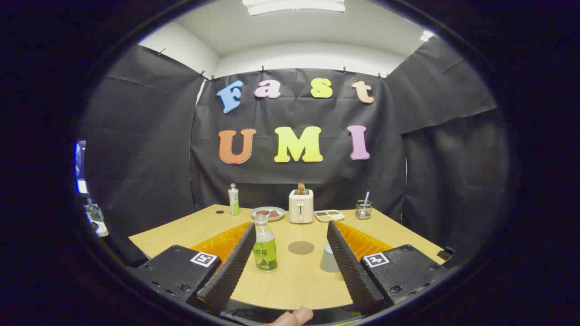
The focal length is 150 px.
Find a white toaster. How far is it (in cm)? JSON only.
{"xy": [301, 202], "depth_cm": 69.1}
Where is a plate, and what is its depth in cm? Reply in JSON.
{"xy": [278, 209], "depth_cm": 88.3}
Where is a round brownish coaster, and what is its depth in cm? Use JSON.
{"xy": [301, 247], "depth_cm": 44.9}
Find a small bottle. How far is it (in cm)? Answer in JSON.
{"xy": [264, 247], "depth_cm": 29.0}
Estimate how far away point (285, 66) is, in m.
1.096
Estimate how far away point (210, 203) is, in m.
1.006
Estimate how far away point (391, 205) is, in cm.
95.3
